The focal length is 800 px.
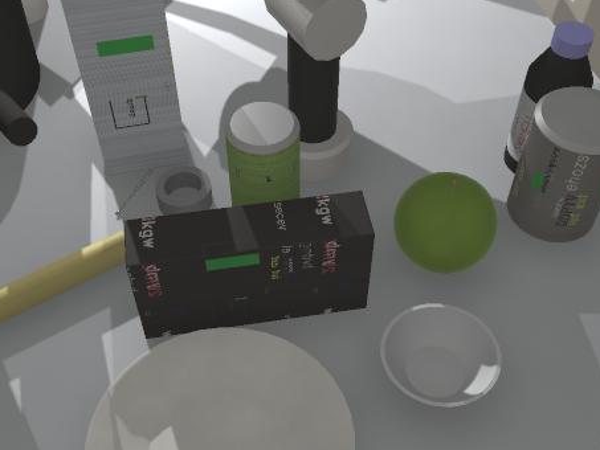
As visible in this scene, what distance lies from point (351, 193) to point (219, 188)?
0.17 metres

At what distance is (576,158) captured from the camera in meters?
0.59

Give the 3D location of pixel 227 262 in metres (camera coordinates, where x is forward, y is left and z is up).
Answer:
(0.553, 0.050, -0.026)

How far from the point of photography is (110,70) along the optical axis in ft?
2.08

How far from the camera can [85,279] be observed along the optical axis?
2.070 ft

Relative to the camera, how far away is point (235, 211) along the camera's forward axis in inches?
22.45

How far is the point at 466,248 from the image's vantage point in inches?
23.59

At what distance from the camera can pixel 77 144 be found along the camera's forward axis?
2.442ft

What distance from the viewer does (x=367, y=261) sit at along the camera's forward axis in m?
0.58

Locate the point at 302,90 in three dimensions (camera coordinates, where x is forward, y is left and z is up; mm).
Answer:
(654, -2, 108)

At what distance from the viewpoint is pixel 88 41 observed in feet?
2.00

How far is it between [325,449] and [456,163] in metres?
0.31

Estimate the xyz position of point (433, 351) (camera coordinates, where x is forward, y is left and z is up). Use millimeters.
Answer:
(596, -100, -95)

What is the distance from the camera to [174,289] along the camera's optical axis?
1.856 feet
